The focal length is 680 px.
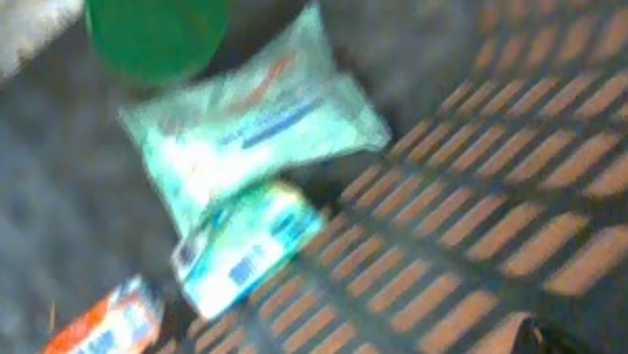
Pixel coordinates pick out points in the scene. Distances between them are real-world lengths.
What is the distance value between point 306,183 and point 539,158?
0.449 ft

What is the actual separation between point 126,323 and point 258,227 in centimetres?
8.0

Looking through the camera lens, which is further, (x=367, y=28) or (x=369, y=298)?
(x=367, y=28)

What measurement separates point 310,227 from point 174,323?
0.09 meters

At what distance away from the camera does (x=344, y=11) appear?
0.40m

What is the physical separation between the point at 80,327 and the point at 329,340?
154 millimetres

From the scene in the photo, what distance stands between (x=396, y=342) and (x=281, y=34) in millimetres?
214

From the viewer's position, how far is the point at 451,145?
1.120 feet

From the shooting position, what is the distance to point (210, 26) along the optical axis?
0.31m

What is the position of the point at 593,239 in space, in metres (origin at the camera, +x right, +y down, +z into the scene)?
(0.077, 0.017, 0.213)

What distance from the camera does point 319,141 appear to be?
364 millimetres

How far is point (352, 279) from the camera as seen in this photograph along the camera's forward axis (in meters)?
0.29

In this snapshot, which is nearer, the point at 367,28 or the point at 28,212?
the point at 28,212

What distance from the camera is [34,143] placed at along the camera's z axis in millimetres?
366

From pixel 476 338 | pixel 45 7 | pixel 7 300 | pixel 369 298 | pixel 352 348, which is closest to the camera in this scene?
pixel 476 338

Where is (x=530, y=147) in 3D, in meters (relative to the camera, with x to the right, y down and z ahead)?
(0.082, -0.012, 0.284)

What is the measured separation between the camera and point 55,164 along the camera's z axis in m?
0.37

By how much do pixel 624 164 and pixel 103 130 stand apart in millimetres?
258

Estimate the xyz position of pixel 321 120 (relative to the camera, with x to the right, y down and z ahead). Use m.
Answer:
(0.003, -0.030, 0.363)

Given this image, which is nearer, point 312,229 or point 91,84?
point 312,229

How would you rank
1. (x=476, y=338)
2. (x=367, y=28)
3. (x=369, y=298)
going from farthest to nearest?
(x=367, y=28), (x=369, y=298), (x=476, y=338)

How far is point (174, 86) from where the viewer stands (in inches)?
15.01

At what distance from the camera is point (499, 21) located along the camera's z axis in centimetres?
38.7
